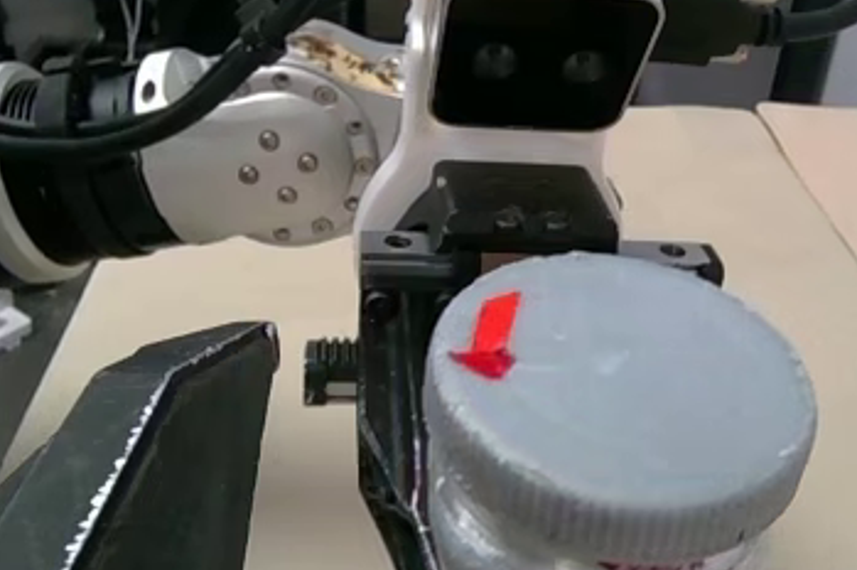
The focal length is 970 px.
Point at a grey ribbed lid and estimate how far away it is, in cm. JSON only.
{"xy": [644, 433], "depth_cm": 10.1}
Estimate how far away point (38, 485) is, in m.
0.07
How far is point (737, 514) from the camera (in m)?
0.10
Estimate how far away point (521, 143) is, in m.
0.20
